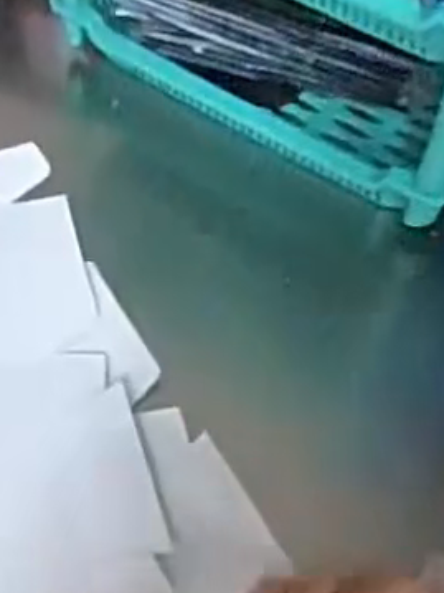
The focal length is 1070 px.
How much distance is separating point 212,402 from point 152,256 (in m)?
0.140

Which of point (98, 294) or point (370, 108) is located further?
point (370, 108)

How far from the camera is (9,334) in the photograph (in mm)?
649

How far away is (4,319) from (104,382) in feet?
0.254

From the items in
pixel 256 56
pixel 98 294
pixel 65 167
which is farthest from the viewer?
pixel 65 167

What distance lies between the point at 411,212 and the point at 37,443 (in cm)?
27.7

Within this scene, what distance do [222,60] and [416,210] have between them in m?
0.176

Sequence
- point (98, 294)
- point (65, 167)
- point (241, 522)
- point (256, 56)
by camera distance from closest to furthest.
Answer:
1. point (241, 522)
2. point (98, 294)
3. point (256, 56)
4. point (65, 167)

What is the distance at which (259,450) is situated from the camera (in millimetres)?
934

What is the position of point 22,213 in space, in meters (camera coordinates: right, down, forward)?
(-0.129, -0.053, 0.680)

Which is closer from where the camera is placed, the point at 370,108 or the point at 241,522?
the point at 241,522

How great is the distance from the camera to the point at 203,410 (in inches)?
37.60

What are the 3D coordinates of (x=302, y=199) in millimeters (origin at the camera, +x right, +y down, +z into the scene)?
(58, -71, 788)

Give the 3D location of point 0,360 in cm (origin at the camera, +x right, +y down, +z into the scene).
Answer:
(-13.5, 3.9, 64.0)

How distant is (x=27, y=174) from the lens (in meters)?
0.692

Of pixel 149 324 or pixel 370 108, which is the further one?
pixel 149 324

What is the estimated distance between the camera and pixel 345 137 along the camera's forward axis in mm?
758

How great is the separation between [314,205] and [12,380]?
0.881 feet

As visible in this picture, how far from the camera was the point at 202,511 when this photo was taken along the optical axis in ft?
1.928

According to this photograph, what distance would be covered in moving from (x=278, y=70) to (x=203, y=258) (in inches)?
7.80

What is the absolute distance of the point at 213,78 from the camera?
76.0 centimetres

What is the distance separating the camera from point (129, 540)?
579 mm

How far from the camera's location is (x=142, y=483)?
1.959 feet
